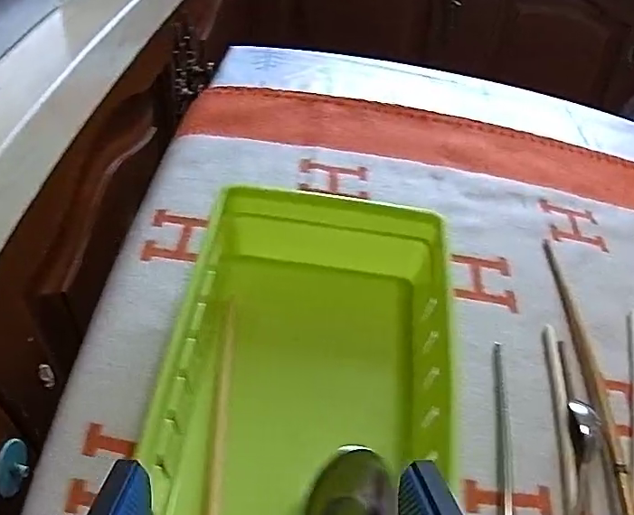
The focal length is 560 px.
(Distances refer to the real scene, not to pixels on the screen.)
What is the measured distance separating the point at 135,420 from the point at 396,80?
1.280 feet

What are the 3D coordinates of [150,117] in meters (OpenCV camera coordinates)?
(-0.153, -0.136, 0.497)

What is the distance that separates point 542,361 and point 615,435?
0.059 meters

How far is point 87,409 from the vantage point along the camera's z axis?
0.239 meters

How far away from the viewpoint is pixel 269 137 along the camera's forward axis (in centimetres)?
40.4

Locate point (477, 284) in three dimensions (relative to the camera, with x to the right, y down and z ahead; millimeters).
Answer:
(96, 14, 322)

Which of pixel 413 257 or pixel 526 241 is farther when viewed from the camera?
pixel 526 241

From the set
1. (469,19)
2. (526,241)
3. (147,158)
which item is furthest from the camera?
(469,19)

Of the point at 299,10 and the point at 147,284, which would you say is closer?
the point at 147,284

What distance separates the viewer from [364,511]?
190mm

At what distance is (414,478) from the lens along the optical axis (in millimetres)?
110

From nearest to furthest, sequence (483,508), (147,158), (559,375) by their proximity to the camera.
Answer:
(483,508), (559,375), (147,158)

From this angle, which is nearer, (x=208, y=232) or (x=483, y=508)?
(x=483, y=508)

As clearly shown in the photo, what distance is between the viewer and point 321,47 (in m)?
0.948

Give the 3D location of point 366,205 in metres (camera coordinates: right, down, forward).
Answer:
(0.026, -0.027, 0.289)

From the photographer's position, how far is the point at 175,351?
0.706ft

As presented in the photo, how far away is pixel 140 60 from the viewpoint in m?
0.425

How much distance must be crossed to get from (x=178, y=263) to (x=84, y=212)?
11.8 centimetres

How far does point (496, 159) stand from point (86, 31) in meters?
0.310

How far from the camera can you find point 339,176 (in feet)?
1.247

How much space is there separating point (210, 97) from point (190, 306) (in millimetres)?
261

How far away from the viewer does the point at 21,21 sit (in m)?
0.299

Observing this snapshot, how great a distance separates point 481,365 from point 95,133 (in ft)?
0.969
